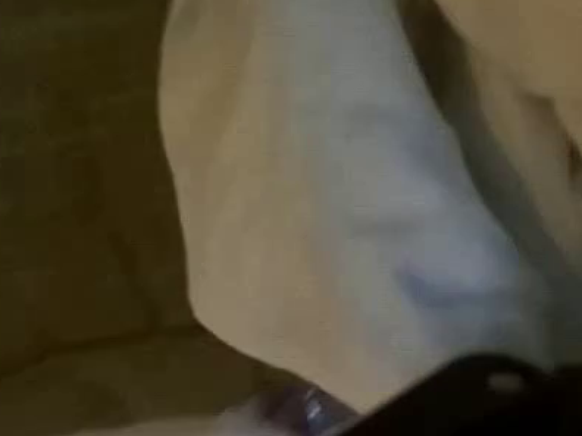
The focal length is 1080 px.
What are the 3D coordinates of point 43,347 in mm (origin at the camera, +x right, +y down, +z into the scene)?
(-110, 59, 519)

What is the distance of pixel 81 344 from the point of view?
1.682ft

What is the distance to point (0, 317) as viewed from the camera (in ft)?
1.700

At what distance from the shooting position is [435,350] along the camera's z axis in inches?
5.96

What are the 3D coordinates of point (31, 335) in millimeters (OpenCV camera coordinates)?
(-115, 53, 518)

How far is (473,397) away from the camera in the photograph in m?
0.115

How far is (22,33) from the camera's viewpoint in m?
0.495

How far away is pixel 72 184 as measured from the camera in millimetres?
484

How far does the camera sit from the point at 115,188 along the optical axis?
477 mm

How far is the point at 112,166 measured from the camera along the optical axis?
0.476 m

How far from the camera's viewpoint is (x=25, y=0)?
19.51 inches
